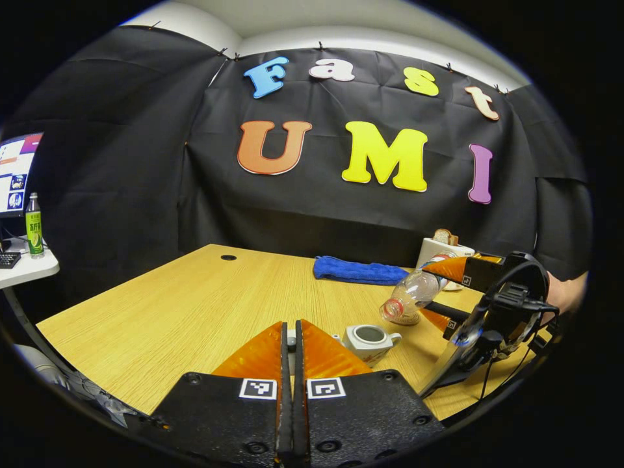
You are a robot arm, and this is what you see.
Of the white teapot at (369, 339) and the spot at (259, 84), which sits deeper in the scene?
The spot at (259, 84)

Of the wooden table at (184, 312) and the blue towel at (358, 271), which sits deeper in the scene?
The blue towel

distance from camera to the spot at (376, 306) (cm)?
42.3 cm

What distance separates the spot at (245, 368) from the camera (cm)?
7.6 cm

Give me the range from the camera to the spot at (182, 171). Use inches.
29.4 in

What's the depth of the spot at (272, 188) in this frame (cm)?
77.4 cm

